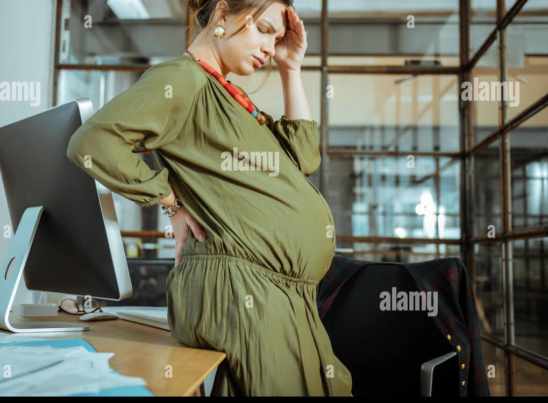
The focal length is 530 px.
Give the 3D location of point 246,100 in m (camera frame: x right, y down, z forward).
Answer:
(-0.05, -0.19, 0.99)

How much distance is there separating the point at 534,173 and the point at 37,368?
2558 millimetres

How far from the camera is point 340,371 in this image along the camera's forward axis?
1044 mm

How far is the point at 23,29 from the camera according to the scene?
384cm

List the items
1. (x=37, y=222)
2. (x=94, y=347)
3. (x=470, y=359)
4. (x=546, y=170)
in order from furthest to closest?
1. (x=546, y=170)
2. (x=470, y=359)
3. (x=37, y=222)
4. (x=94, y=347)

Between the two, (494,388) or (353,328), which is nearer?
(353,328)

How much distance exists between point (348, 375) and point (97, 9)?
383 centimetres

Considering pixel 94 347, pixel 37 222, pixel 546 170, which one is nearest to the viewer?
pixel 94 347

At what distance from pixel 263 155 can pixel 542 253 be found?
2070mm

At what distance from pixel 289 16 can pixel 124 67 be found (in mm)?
3238

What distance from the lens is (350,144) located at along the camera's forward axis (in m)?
3.96

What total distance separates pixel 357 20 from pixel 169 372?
376 centimetres

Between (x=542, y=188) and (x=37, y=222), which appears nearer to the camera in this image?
(x=37, y=222)

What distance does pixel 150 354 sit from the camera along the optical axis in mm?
801

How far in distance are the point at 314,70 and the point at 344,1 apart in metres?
0.60

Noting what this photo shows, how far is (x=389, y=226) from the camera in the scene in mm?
3881

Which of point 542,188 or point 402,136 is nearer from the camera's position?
point 542,188

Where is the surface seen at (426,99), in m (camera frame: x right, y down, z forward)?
(1.11, -0.75, 3.95)

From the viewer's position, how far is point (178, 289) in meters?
0.90

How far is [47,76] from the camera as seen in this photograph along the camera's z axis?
393 cm

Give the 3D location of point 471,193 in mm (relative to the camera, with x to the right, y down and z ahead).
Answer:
(1381, -54, 3802)

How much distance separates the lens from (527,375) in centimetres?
275

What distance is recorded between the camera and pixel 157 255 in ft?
12.8
